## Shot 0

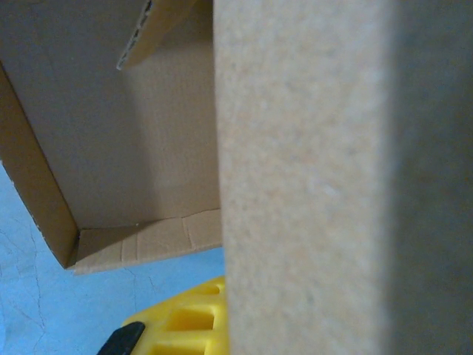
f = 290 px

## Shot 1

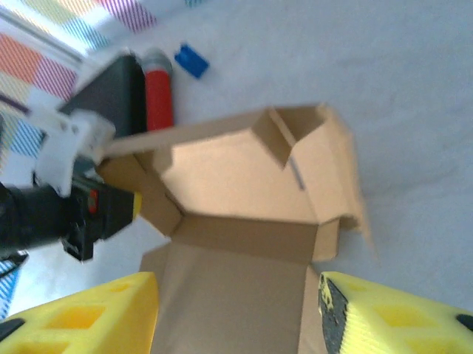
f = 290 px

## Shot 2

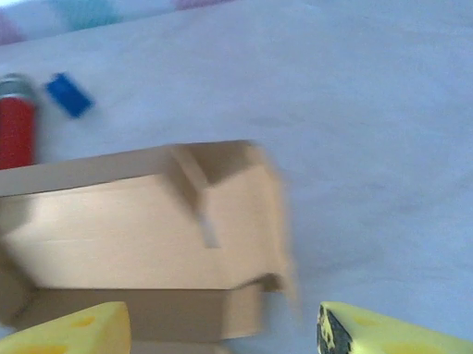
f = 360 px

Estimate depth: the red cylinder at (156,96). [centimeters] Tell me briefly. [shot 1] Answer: Estimated at 45 cm.
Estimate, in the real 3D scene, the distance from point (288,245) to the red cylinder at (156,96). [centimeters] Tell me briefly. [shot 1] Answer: approx 31 cm
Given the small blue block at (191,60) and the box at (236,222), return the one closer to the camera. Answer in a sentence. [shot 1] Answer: The box is nearer.
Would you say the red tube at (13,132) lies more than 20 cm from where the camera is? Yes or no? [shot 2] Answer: Yes
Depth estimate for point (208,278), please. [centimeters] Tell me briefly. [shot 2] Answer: About 29 cm from the camera.
